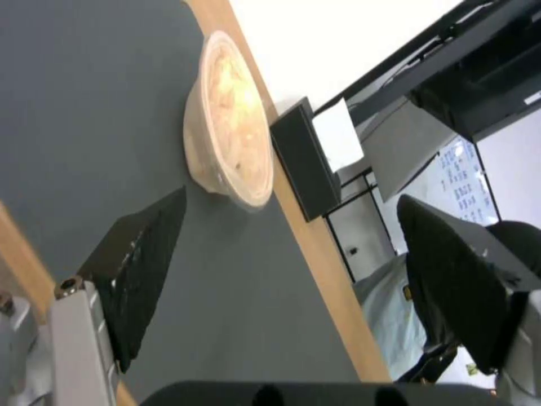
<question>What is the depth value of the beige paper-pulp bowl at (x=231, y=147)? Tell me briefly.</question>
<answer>39.1 centimetres.</answer>
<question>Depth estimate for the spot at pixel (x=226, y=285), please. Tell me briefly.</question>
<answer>The depth is 32.4 centimetres.</answer>
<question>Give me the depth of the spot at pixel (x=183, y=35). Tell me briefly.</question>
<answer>Roughly 42.9 centimetres.</answer>
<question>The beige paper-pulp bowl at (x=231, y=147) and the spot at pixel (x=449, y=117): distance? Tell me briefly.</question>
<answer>It's about 64.7 centimetres.</answer>
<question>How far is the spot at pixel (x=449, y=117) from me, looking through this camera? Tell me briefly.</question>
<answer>It's about 72.9 centimetres away.</answer>
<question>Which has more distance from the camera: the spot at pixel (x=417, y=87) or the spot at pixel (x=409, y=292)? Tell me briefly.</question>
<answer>The more distant is the spot at pixel (x=409, y=292).</answer>
